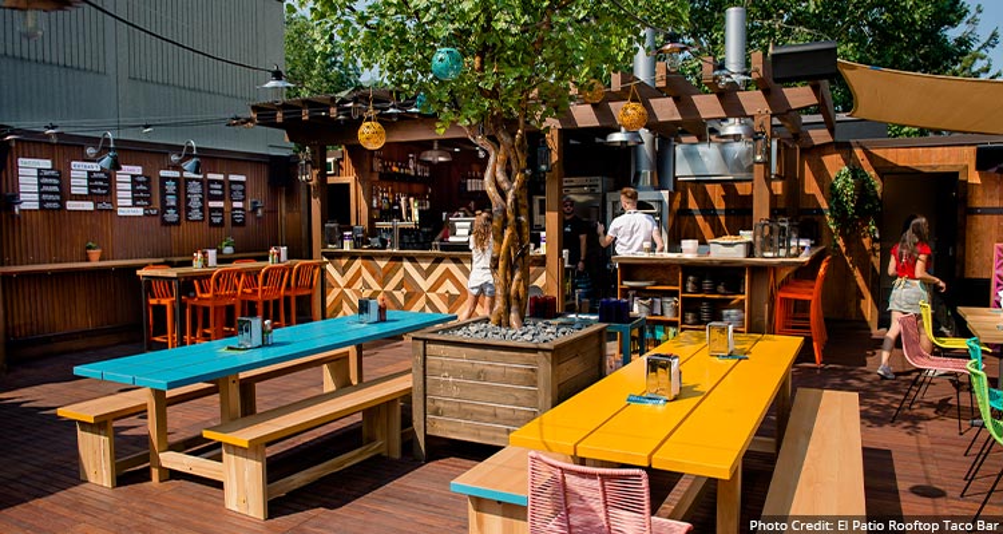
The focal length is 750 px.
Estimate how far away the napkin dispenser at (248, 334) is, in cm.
463.3
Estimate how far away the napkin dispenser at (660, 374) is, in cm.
316.4
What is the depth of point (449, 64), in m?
4.090
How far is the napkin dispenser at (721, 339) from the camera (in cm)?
410.9
